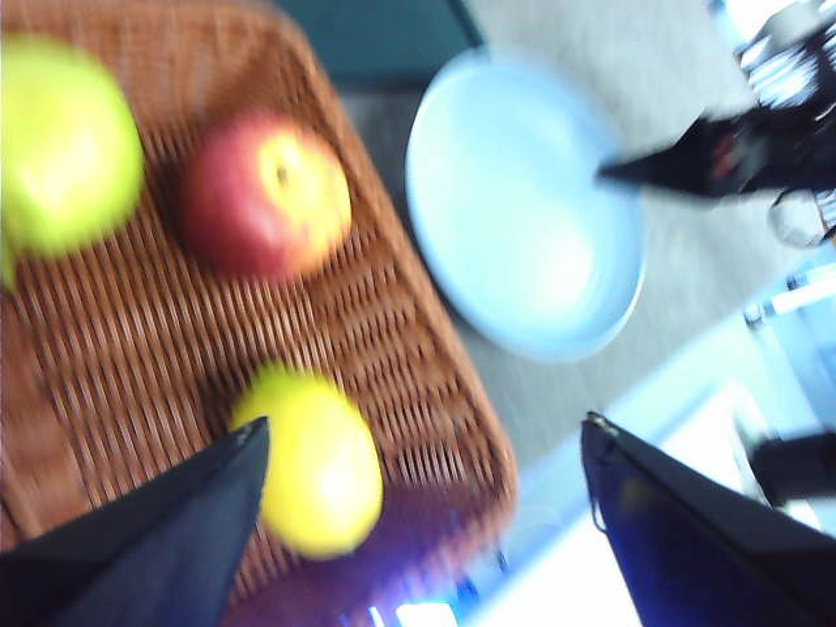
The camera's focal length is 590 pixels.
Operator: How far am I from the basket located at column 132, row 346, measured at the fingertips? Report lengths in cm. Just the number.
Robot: 18.2
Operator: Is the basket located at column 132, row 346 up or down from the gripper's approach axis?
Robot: down
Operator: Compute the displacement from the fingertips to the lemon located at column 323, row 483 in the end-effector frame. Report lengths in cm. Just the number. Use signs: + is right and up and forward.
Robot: [-4.1, -7.2, 7.9]
